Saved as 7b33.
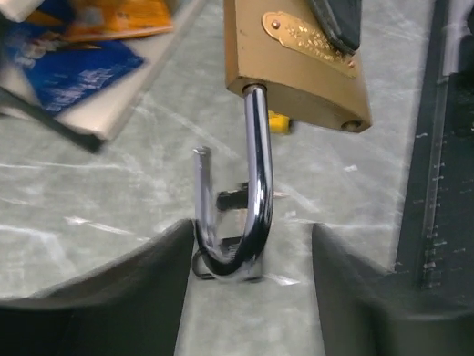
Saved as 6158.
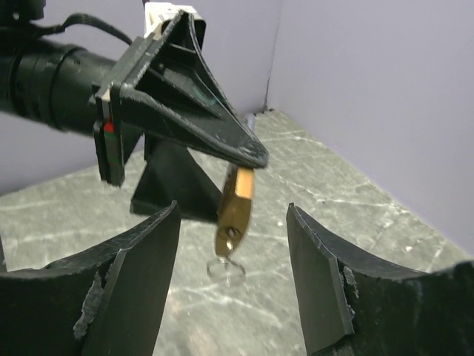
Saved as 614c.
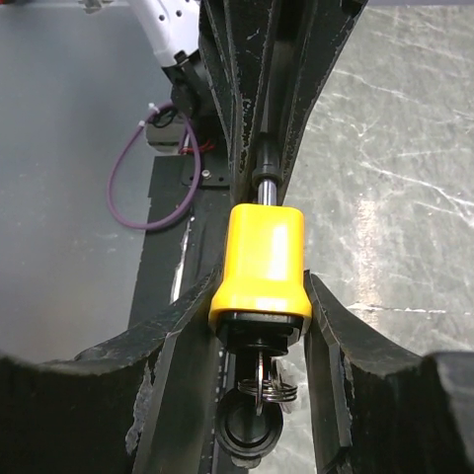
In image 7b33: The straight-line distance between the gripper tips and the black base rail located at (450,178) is 16.0 in.
